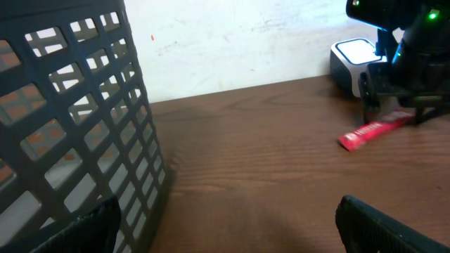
> What is the distance that the fingertips are from the red Nescafe stick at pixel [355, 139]? In metres, please.
0.309
